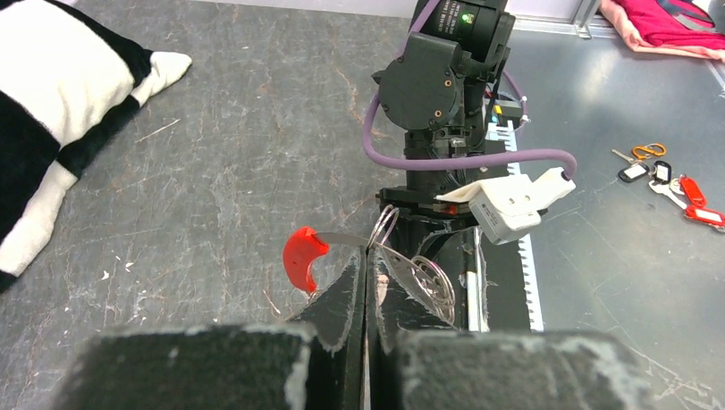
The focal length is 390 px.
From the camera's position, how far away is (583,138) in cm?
56.9

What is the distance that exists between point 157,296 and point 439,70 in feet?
1.208

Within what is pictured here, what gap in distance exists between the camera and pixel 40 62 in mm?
451

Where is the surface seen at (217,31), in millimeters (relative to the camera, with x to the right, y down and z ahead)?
(-270, -324, 726)

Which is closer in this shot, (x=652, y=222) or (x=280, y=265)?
(x=280, y=265)

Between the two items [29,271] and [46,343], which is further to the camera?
[29,271]

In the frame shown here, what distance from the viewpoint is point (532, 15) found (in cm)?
77.0

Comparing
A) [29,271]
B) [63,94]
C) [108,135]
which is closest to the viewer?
[29,271]

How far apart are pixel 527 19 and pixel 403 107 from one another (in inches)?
25.42

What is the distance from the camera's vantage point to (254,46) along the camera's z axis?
0.699 metres

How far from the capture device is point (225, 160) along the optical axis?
53.5 cm

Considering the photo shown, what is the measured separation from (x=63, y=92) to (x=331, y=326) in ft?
1.800

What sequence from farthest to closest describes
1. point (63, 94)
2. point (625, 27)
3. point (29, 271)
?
point (625, 27) → point (63, 94) → point (29, 271)

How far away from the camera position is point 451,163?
312 millimetres

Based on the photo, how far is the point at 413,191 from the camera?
1.165ft

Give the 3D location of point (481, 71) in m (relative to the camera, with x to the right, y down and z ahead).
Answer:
(0.103, -0.116, 0.331)

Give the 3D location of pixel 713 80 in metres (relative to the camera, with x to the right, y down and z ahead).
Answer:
(0.616, -0.218, 0.656)

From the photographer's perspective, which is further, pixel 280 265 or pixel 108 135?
pixel 108 135

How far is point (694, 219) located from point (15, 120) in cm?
81.0

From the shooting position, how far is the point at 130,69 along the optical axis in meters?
0.548

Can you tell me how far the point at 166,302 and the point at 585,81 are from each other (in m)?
0.712

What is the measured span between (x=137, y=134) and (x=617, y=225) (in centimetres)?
66.5

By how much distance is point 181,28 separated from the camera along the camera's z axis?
73.1 cm
